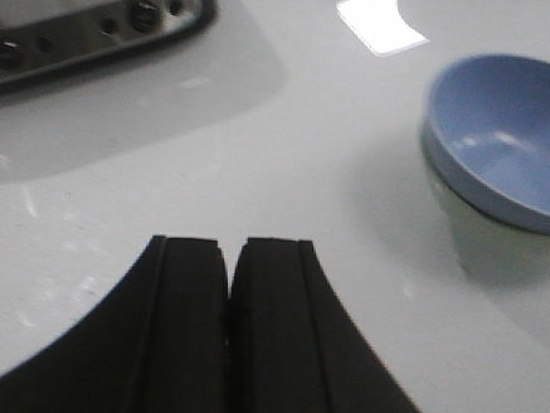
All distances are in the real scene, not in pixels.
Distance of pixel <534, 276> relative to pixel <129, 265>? 25.3 cm
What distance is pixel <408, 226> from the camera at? 42.1 cm
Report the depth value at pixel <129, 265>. 40.8 cm
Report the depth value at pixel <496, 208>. 34.1 cm
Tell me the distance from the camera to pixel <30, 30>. 47.9 cm
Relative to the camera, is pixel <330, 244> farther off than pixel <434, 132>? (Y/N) Y
